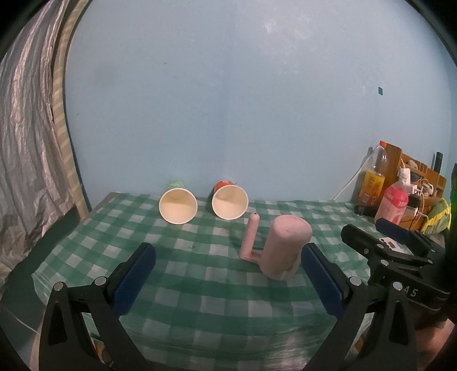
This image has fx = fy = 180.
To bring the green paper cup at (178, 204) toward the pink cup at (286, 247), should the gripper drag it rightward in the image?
yes
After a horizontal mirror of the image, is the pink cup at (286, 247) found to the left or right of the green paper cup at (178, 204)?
left
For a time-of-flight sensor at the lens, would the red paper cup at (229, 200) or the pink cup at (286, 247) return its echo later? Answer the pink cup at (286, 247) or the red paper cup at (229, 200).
the red paper cup
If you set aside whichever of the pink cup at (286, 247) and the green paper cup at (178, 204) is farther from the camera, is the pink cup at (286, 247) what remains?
yes
